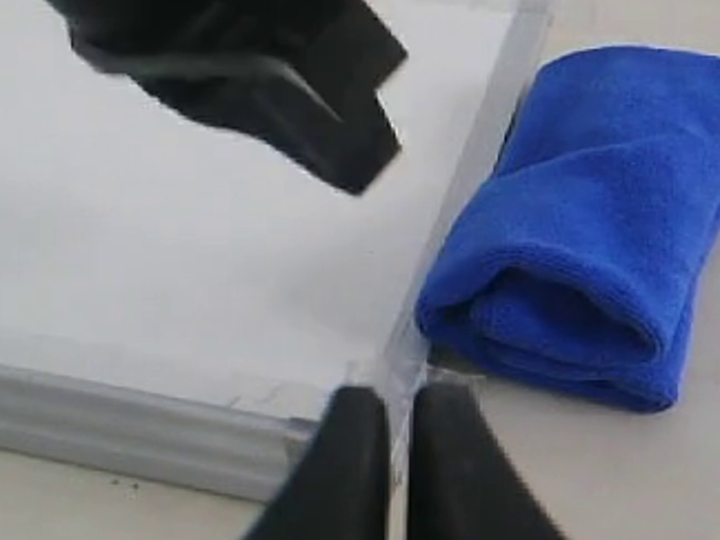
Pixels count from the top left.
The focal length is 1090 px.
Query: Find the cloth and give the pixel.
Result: (x=610, y=227)
